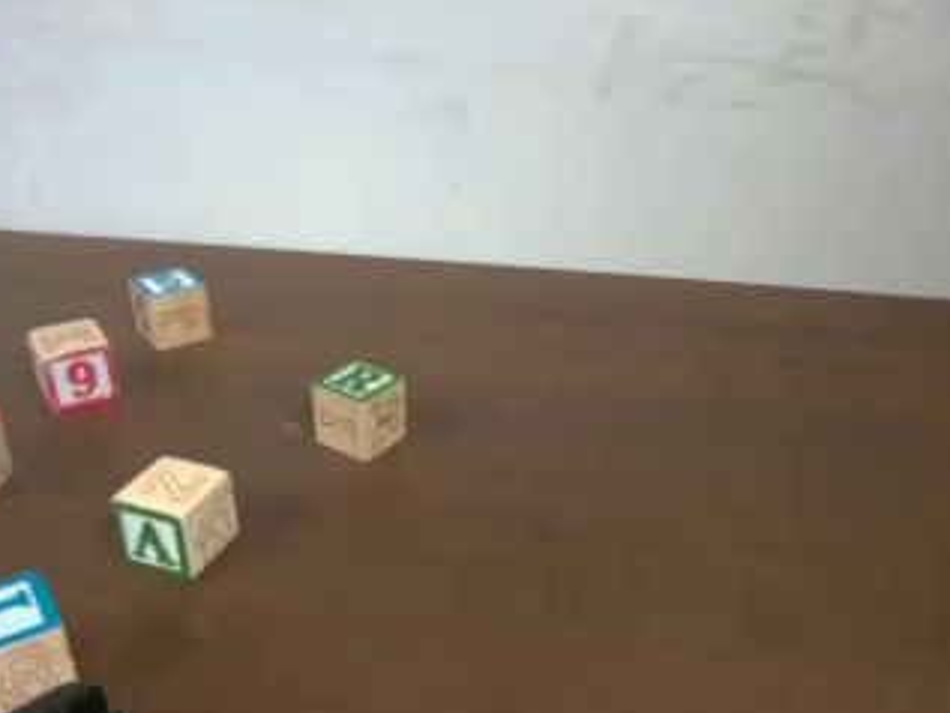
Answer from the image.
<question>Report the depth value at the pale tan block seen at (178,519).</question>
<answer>Roughly 342 millimeters.</answer>
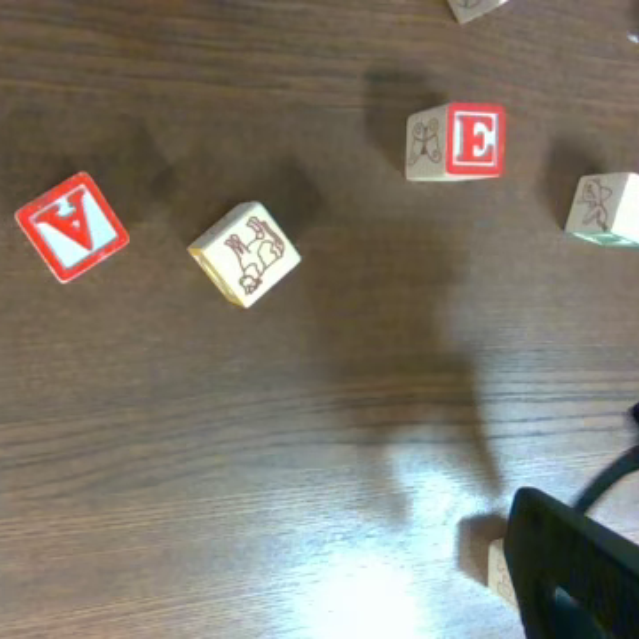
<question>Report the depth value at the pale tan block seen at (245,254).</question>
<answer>Roughly 226 millimeters.</answer>
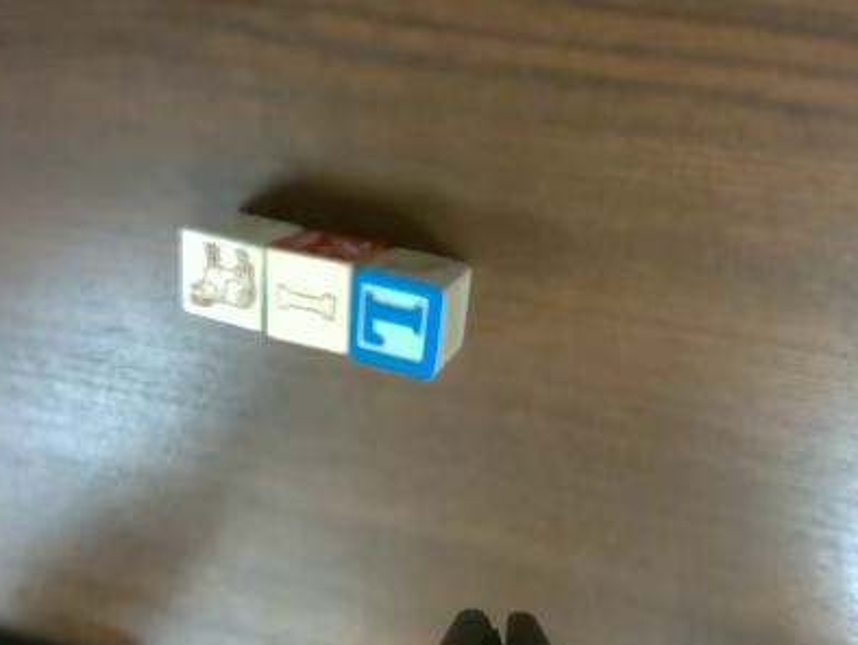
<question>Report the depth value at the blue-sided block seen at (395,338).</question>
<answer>Roughly 221 millimeters.</answer>
